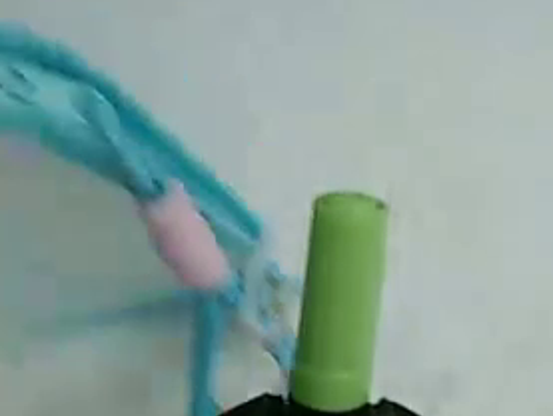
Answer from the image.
- What's the depth of the point at <104, 203> in this frame? Tell me briefly.
- In this image, the depth of the point at <104, 203> is roughly 0.424 meters.
- Is the green pen at <344, 289> nearer than 0.2 meters to the camera or not?
- yes
- Quick one: the point at <184, 19> nearer the lens than the point at <398, 243>?
- no
- Check: the point at <270, 9> nearer than 0.36 meters to camera?
- no
- For this image, determine the depth of the point at <148, 15>. Tell me briefly.
- The point at <148, 15> is at a depth of 0.491 meters.
